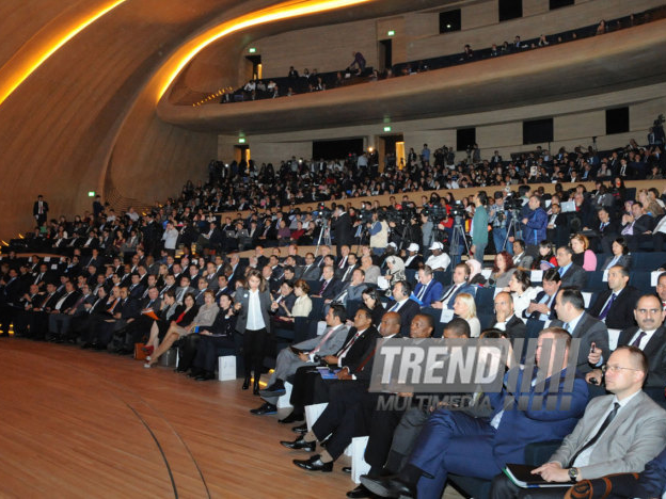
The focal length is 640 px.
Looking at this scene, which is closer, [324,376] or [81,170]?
[324,376]

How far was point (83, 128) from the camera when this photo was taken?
62.5ft

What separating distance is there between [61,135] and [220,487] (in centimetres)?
1721

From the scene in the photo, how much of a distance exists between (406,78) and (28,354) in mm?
11889

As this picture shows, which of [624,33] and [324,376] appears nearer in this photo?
[324,376]

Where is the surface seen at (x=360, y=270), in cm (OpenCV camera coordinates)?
(33, 25, 771)

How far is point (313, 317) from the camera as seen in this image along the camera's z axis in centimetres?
766

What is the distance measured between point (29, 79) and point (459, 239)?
12.4 m

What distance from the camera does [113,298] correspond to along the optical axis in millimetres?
10129

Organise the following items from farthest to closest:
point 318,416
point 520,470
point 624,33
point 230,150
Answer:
point 230,150 > point 624,33 > point 318,416 > point 520,470

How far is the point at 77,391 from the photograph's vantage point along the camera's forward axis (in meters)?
6.27

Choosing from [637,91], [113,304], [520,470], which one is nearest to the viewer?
[520,470]

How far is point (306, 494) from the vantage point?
11.9ft

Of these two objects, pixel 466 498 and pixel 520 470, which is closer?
pixel 520 470

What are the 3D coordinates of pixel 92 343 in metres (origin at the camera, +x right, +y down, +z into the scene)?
(-3.60, 1.41, 9.59)

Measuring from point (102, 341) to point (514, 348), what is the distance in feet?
23.9

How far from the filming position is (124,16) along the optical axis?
1690cm

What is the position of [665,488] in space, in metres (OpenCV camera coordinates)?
(1.31, 0.94, 2.53)

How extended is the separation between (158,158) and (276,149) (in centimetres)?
396

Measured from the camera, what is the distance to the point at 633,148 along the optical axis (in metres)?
12.9

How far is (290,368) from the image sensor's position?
223 inches

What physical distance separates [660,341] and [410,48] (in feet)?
58.0

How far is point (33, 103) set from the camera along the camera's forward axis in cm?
1704
